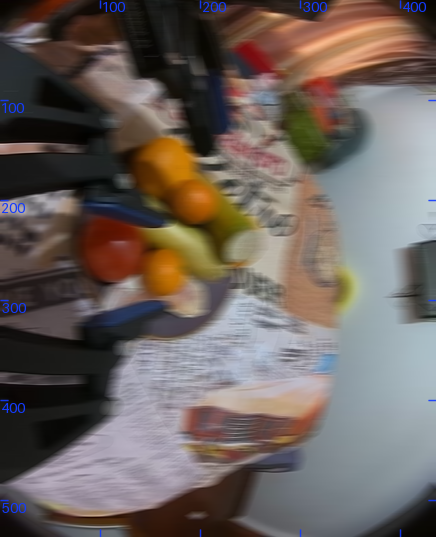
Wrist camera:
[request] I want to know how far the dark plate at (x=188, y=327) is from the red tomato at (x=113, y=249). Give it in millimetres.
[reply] 110 millimeters
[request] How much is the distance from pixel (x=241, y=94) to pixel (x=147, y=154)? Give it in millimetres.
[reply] 276 millimeters
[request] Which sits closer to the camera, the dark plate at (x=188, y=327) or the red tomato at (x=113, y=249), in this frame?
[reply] the red tomato
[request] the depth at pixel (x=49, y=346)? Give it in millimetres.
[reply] 43 millimeters
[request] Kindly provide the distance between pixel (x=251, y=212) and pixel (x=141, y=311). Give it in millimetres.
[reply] 265 millimeters
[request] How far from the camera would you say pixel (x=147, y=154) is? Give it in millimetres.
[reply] 151 millimeters
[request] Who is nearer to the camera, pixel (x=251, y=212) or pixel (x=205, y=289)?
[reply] pixel (x=205, y=289)
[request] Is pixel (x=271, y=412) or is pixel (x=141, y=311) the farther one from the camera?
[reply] pixel (x=271, y=412)
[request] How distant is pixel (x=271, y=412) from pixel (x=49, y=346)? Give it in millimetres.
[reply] 324 millimeters
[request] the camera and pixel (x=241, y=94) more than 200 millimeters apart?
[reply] yes
